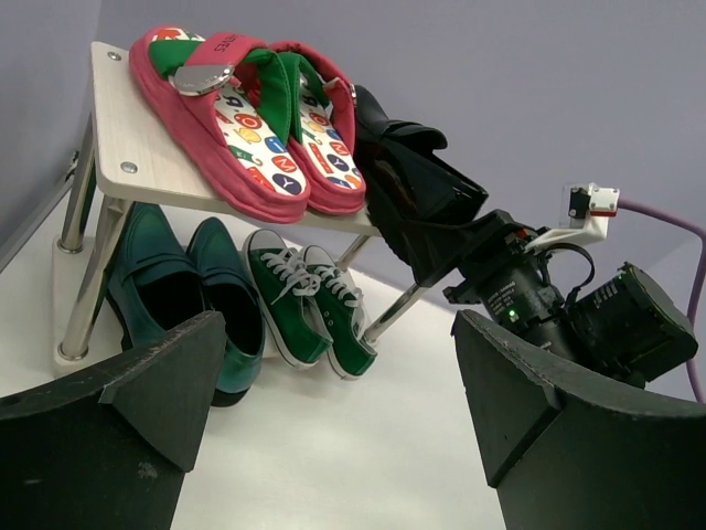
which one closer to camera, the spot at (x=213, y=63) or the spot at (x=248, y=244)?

spot at (x=213, y=63)

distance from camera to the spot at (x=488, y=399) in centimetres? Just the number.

11.5

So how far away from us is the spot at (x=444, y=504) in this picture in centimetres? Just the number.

71.8

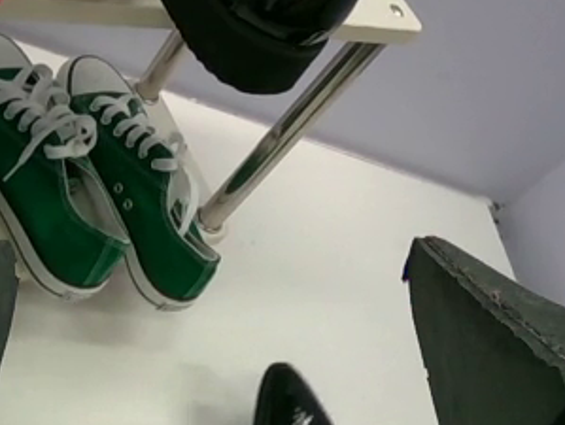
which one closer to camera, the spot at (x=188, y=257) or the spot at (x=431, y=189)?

spot at (x=188, y=257)

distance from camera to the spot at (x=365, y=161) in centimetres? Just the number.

103.4

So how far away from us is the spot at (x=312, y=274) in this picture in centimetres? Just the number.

84.1

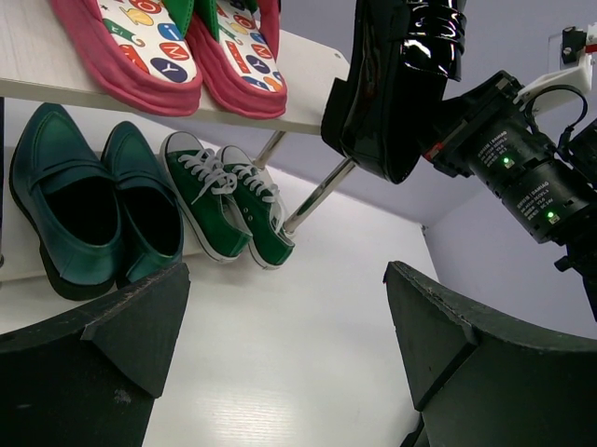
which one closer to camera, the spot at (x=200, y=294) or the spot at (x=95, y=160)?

spot at (x=95, y=160)

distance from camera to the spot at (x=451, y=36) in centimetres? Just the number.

32.9

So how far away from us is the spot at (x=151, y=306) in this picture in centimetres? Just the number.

11.3

